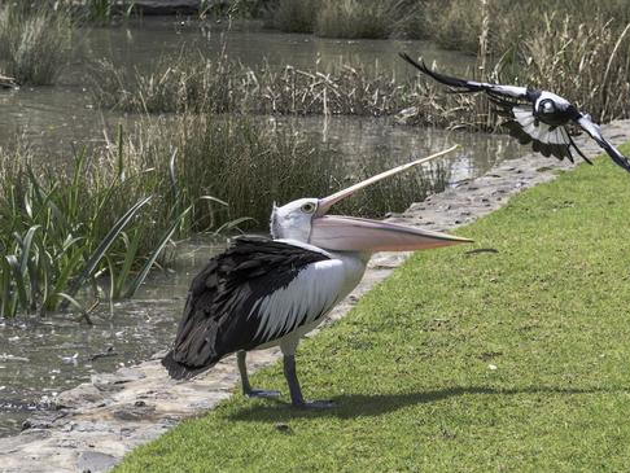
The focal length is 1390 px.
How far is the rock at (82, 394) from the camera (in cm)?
629.7
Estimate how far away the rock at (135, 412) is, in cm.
581.2
